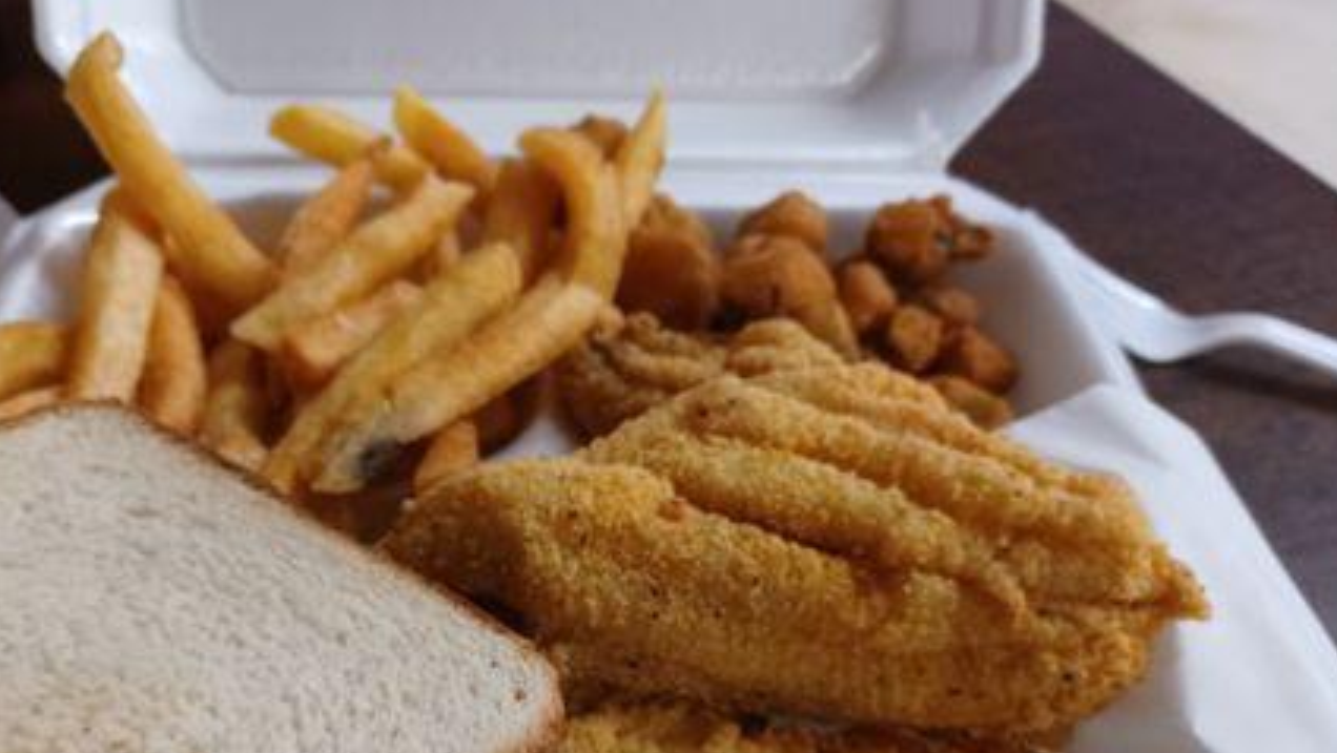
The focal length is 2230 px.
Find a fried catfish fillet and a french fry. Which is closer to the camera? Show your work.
Fried catfish fillet: pixel (811, 562), depth ≈ 35.4 cm
French fry: pixel (458, 379), depth ≈ 42.2 cm
Comparison: 35.4 < 42.2
Closer: fried catfish fillet
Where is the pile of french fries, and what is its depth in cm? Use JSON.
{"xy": [326, 294], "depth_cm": 43.9}
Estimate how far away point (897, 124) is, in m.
0.537
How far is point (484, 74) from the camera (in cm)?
54.2
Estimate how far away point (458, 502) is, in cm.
36.9
